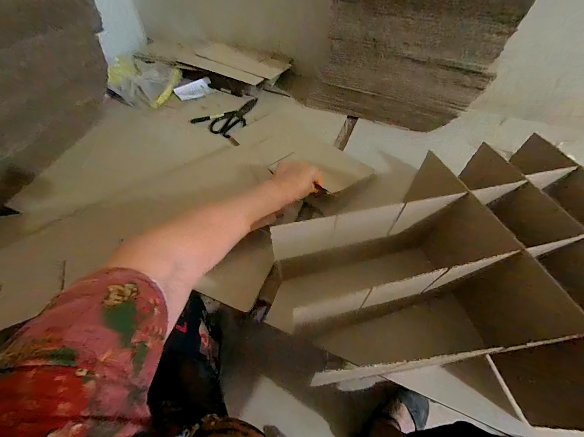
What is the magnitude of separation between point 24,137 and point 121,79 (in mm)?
326

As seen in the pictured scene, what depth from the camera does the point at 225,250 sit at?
33.4 cm

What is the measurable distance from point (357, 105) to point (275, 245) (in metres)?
0.535

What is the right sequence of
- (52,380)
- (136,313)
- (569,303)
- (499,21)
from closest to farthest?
(52,380) < (136,313) < (569,303) < (499,21)

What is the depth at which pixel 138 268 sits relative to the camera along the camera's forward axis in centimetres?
22.2

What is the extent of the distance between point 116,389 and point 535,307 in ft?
1.432

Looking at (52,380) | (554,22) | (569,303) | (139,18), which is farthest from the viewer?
(139,18)

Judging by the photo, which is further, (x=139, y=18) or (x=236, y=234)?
(x=139, y=18)

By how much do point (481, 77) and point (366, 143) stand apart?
26.7 centimetres

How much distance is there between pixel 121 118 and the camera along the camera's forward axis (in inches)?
27.73

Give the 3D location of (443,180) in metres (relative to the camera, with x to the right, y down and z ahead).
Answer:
(0.240, -0.060, 0.393)

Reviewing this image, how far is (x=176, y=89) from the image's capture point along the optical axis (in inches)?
30.94

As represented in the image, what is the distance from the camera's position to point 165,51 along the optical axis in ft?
2.738

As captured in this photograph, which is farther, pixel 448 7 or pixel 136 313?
pixel 448 7

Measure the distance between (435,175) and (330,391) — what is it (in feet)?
2.006

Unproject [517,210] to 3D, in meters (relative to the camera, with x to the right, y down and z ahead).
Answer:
(0.340, -0.012, 0.375)

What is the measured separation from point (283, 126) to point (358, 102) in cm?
21.7

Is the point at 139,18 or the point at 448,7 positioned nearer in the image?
the point at 448,7

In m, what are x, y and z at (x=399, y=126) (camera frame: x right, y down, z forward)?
(0.303, -0.259, 0.703)

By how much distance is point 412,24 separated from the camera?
529mm

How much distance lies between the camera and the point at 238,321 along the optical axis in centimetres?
80.9

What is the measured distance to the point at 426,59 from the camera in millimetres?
559

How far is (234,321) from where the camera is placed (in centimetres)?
80.8
